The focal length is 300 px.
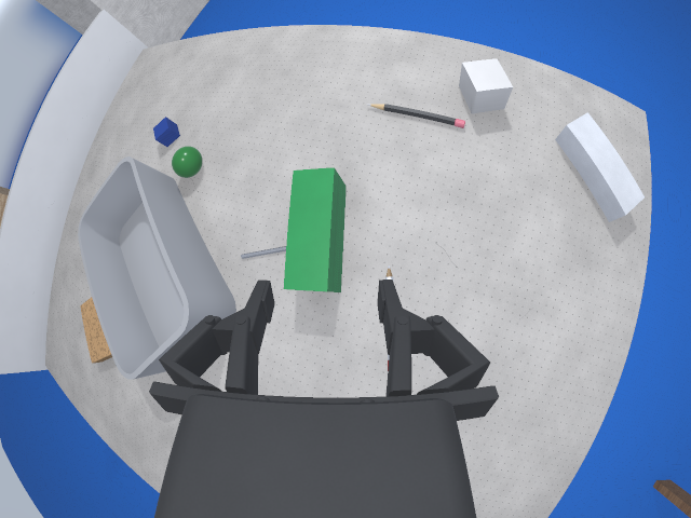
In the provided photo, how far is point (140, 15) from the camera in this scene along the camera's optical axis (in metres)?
0.994

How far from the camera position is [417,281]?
0.270 metres

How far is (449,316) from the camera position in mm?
259

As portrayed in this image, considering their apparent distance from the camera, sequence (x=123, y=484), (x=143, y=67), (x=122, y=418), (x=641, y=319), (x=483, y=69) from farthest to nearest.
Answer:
(x=123, y=484), (x=641, y=319), (x=143, y=67), (x=122, y=418), (x=483, y=69)

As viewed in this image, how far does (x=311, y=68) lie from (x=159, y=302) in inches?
13.82

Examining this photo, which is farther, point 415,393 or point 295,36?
point 295,36

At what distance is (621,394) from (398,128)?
111.7 centimetres

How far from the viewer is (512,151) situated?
0.262 metres

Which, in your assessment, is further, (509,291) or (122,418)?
(122,418)

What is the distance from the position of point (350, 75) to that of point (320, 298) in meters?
0.258

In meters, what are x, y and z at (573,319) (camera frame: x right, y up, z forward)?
(0.219, -0.058, 0.230)

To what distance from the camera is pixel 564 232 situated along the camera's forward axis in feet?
0.793

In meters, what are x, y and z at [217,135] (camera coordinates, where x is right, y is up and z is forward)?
(-0.165, 0.159, 0.345)

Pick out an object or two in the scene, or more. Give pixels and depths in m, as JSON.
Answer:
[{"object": "cube", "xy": [166, 132], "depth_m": 0.342}, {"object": "block", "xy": [315, 231], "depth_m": 0.248}, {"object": "bin", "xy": [140, 269], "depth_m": 0.346}, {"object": "ball", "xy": [187, 162], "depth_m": 0.311}, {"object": "pencil", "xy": [420, 114], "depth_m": 0.281}]

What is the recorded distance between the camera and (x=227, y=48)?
1.219ft

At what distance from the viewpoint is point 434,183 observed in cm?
27.7

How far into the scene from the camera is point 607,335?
21.7 cm

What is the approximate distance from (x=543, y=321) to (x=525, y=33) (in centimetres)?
131.1
